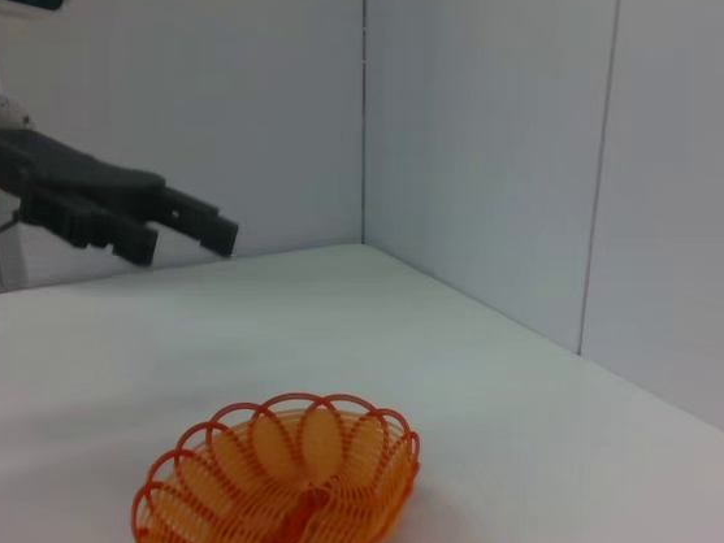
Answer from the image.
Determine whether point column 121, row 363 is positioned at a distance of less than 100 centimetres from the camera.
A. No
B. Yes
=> B. Yes
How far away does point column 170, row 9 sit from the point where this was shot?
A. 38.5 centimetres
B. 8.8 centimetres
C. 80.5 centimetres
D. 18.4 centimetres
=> C. 80.5 centimetres
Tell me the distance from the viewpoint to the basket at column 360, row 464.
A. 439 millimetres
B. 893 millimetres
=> A. 439 millimetres
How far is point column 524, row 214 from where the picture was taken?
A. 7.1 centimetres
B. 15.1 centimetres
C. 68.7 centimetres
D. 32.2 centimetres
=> C. 68.7 centimetres
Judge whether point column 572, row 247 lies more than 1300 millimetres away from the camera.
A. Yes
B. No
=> B. No
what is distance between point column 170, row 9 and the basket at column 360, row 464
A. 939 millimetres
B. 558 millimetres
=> B. 558 millimetres
